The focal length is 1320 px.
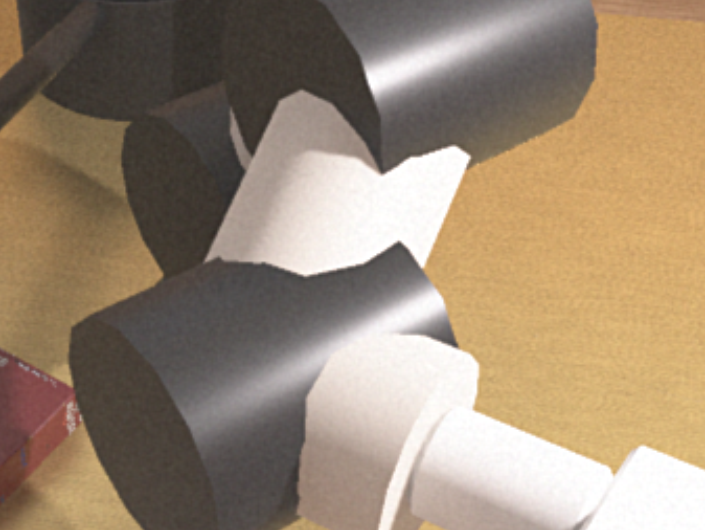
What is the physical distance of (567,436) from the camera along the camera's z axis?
2.426 ft

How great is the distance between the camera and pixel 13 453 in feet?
2.15

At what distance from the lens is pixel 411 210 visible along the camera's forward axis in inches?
19.42

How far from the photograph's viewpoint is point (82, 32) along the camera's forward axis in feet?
2.68

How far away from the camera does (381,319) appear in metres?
0.47

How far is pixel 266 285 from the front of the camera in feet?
1.52

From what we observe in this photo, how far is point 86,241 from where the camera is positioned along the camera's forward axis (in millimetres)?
817

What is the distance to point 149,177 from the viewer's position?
641 millimetres
